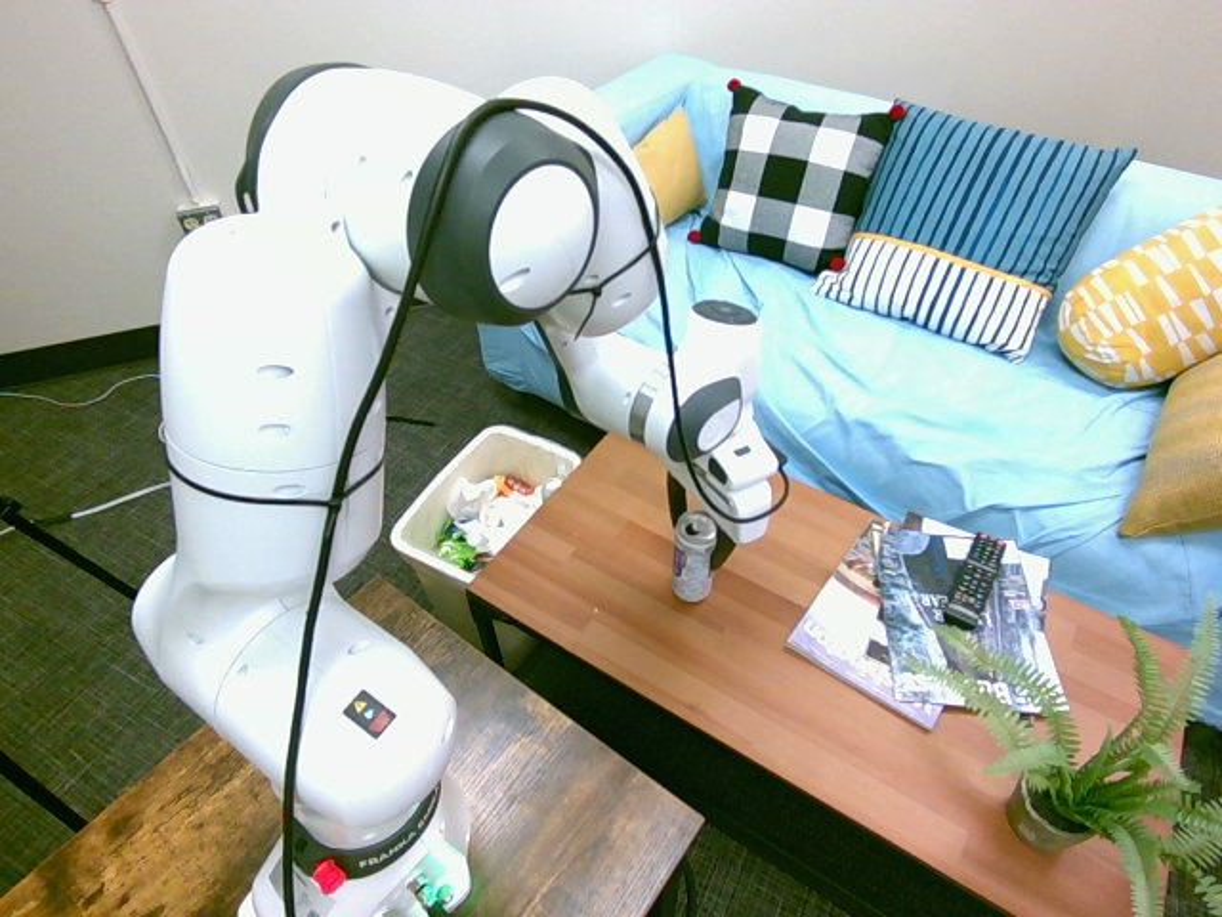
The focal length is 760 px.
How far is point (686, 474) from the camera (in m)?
0.930
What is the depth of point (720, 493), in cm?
86.8
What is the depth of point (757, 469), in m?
0.817
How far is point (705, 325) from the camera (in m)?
0.750
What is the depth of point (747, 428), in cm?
83.9
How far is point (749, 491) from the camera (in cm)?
82.7
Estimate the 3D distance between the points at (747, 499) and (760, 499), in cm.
1.8
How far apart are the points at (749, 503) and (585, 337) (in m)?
0.331
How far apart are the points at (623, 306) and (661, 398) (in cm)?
19.7
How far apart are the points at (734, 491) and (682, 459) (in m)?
0.105
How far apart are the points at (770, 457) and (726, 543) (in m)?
0.143
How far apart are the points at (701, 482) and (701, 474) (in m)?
0.011
